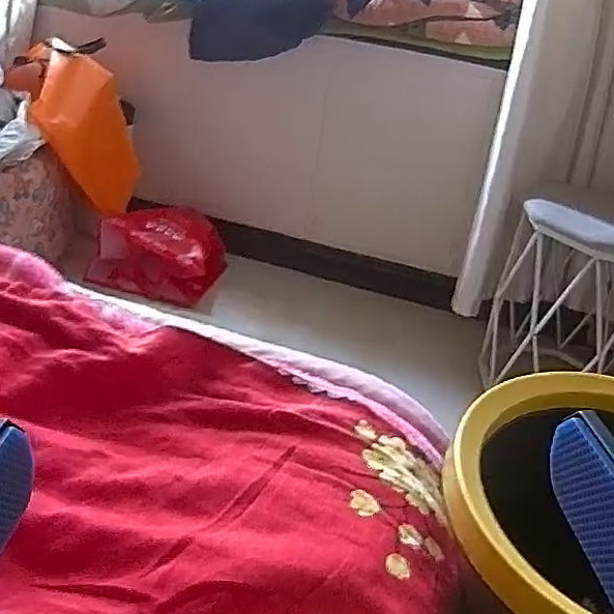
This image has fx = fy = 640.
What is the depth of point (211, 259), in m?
1.648
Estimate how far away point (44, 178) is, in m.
1.457
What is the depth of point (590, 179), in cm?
132.5
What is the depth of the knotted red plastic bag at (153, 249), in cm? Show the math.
Actual size ~ 33.8 cm
Endpoints: (99, 236), (225, 267)
Apparent size = sqrt((225 - 99)**2 + (267 - 236)**2) = 130 px
Depth = focal length * actual size / apparent size = 640 * 33.8 / 130 = 166.4 cm
